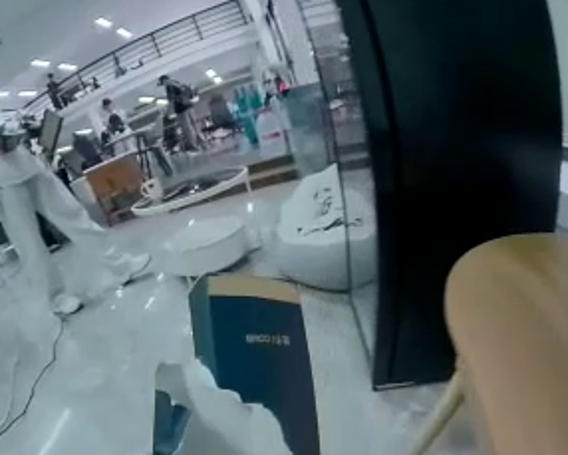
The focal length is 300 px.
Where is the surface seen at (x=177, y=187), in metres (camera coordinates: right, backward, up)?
(-0.502, -1.457, 0.211)

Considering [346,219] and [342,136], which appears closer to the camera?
[342,136]

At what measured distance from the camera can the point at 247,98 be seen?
15.166 feet

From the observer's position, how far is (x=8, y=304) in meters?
1.747

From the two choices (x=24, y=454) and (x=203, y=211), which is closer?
(x=24, y=454)

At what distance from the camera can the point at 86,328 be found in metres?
1.211

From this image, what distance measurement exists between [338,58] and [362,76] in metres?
0.110

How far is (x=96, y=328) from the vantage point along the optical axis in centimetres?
119.8

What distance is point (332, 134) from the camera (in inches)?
34.76

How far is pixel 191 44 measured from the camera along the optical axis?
6375 mm

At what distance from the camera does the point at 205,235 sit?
1492 mm

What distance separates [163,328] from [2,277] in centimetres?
322.7

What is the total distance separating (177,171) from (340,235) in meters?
3.465

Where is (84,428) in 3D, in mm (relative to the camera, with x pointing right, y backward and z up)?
(-583, -642, -607)

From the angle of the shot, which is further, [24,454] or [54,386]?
[54,386]

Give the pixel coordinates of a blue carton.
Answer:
(261,364)

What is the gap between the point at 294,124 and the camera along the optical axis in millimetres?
2461

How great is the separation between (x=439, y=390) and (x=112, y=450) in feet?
2.949
